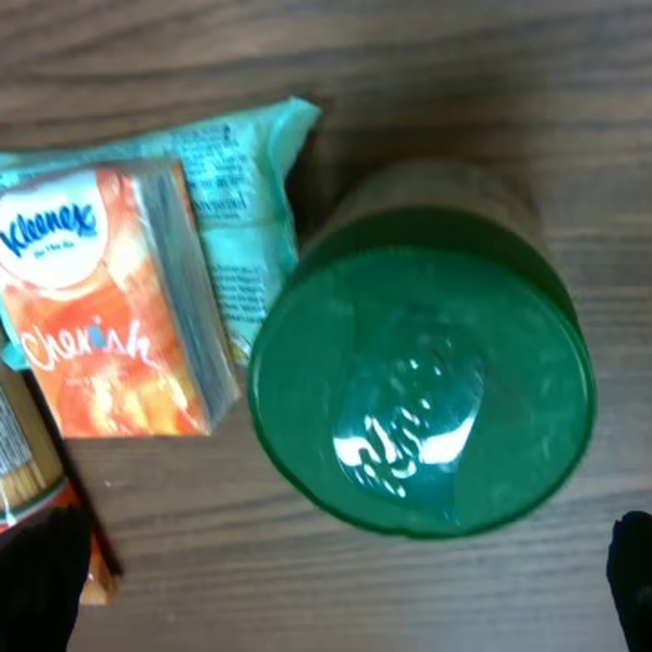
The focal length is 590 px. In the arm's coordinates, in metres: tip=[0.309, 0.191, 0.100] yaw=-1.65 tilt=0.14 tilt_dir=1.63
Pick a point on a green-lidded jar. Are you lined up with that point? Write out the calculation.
Green-lidded jar: pixel (415, 370)
Where the gripper would land: (367, 452)
Gap right in the image ≈ 0.009 m
Gap up in the image ≈ 0.019 m
Image right, in the arm's axes = (cos(yaw), sin(yaw)) = (cos(-1.65), sin(-1.65)) = (-0.079, -0.997)
Image up, in the arm's axes = (-sin(yaw), cos(yaw)) = (0.997, -0.079)
Move = gap right * image right + gap up * image up = 0.009 * (-0.079, -0.997) + 0.019 * (0.997, -0.079) = (0.018, -0.010) m
Target = tip + move = (0.309, 0.191) + (0.018, -0.010) = (0.327, 0.181) m
Length of the move = sqrt(0.018^2 + (-0.010)^2) = 0.021 m
Lined up (within 0.02 m)? 0.021 >= 0.02, so no
